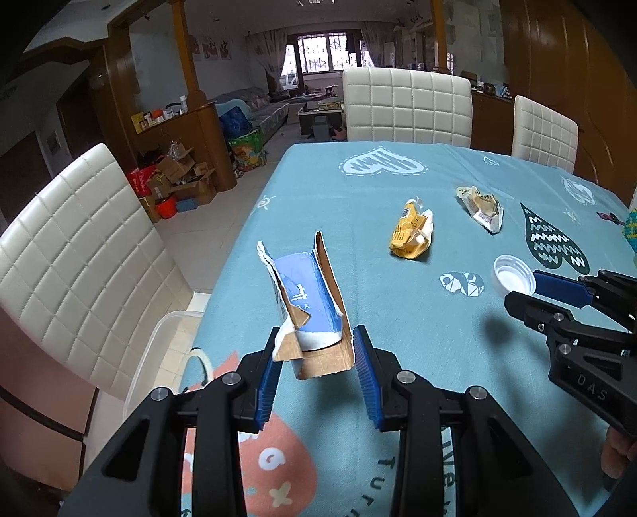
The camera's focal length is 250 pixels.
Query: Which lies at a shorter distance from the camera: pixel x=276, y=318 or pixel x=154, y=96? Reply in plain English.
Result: Pixel x=276, y=318 is the nearer one.
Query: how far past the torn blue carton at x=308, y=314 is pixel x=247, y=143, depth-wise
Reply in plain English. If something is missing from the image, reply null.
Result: My estimate is 209.5 cm.
